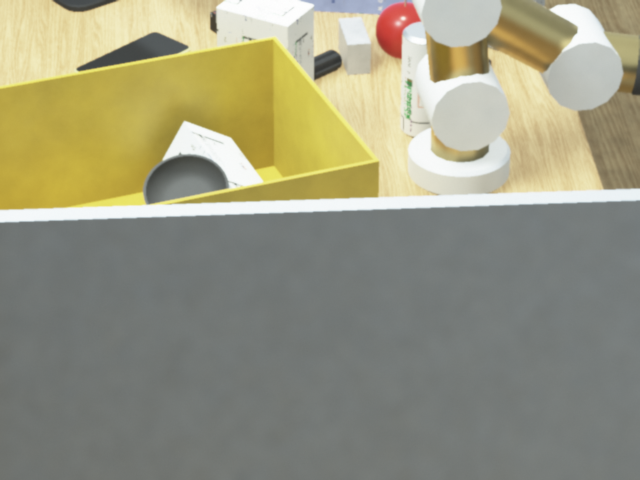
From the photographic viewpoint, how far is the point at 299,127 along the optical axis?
2.678 metres

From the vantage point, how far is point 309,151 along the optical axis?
104.82 inches

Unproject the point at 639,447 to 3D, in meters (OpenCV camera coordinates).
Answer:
(0.318, 0.206, 2.379)

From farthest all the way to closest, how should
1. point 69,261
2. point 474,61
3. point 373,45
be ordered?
point 373,45 → point 474,61 → point 69,261

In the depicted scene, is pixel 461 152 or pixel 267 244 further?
pixel 461 152

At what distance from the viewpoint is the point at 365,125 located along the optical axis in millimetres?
2881

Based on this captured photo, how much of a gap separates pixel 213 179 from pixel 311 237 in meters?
0.383

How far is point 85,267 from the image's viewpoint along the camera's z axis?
2220mm

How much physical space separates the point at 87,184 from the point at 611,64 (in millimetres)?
617

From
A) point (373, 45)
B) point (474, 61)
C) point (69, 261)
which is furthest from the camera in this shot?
point (373, 45)

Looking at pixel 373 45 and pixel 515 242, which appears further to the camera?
pixel 373 45

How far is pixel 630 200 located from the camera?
7.294 feet

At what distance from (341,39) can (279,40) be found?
0.298 m

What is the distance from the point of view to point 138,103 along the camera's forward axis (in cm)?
267.9

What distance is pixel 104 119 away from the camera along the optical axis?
2.673 m

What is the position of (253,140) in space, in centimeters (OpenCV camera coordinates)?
(-7.7, -11.5, 276.3)

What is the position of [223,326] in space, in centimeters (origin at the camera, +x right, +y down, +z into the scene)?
(-9.1, 8.2, 226.6)

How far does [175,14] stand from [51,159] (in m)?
0.512

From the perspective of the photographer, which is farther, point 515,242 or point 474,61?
point 474,61

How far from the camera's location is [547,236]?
223.8 centimetres

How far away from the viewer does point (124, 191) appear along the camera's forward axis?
2731mm

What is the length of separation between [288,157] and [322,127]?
0.457ft

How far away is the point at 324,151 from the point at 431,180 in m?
0.174
